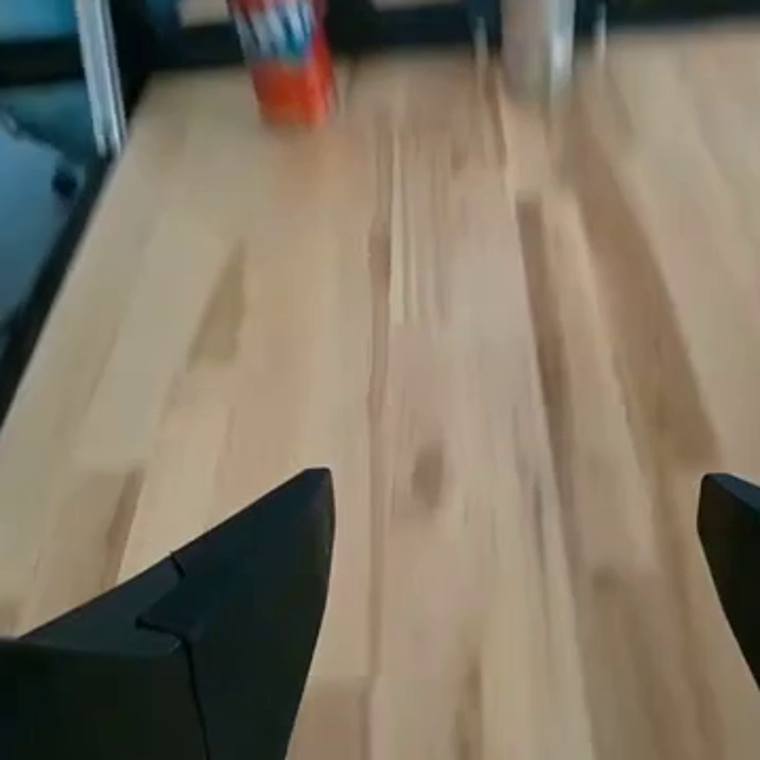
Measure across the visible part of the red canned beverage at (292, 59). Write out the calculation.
True size: about 6.1 cm
Edge pixels: (249, 65), (329, 55)
Apparent size = sqrt((329 - 249)^2 + (65 - 55)^2) = 81 px
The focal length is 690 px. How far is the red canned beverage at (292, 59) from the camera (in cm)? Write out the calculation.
Distance from the camera = focal length * true size / apparent size = 690 * 6.1 / 81 = 52.0 cm
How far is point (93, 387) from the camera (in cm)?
41.2
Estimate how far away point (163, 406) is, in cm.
40.1
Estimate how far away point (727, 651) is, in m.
0.299
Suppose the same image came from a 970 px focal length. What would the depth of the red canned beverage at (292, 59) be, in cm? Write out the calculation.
Distance from the camera = focal length * true size / apparent size = 970 * 6.1 / 81 = 73.0 cm
